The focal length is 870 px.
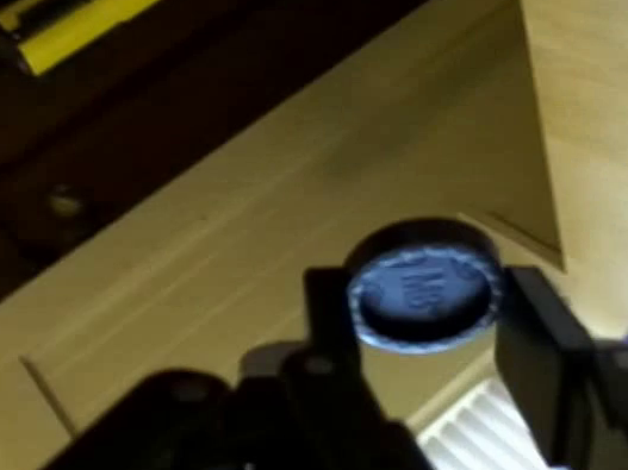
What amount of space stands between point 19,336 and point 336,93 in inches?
21.18

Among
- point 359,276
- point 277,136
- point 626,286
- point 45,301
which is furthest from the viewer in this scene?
point 277,136

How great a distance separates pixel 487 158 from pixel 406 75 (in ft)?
0.695

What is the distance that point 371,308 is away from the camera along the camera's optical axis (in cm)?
15.9

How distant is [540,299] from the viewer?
0.500 ft

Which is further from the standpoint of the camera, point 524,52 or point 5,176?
point 5,176

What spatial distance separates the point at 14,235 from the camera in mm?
1289

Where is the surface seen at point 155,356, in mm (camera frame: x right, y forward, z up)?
(-182, 993, -139)

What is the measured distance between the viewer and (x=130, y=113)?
4.675ft

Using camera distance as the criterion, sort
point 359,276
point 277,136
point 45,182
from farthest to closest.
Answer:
point 45,182 > point 277,136 > point 359,276

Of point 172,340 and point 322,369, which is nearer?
point 322,369

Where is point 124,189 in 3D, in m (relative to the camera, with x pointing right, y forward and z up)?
(-0.281, 1.279, 0.067)

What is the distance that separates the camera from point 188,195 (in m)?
1.161

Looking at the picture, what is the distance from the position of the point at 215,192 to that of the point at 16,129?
0.536m

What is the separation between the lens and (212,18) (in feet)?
5.120

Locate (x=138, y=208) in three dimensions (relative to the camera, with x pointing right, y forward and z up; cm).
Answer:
(-23.6, 116.4, 3.6)

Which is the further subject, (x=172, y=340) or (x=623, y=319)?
(x=172, y=340)

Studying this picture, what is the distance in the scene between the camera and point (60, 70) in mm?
1596

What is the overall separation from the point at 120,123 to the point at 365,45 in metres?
0.424

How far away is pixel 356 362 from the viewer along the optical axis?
0.132 meters

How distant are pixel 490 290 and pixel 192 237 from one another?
0.964 metres

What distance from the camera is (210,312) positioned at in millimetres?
1020

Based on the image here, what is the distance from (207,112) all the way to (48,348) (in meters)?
0.491
